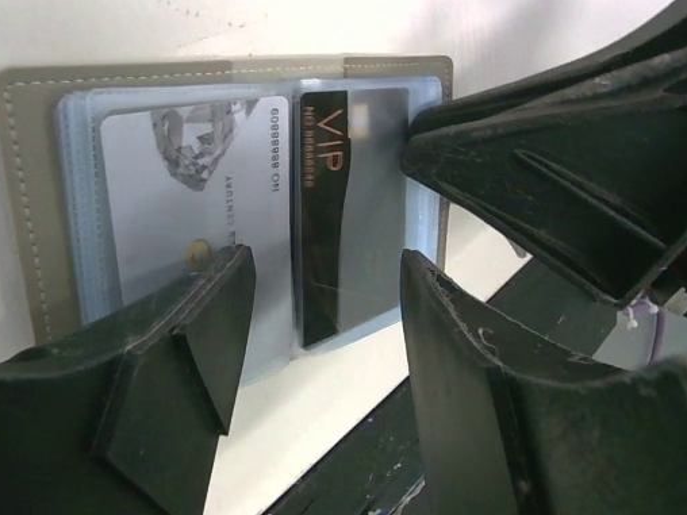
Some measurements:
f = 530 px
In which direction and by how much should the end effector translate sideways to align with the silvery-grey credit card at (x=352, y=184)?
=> 0.9 centimeters to the right
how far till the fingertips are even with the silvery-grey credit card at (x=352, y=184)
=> 3.2 centimeters
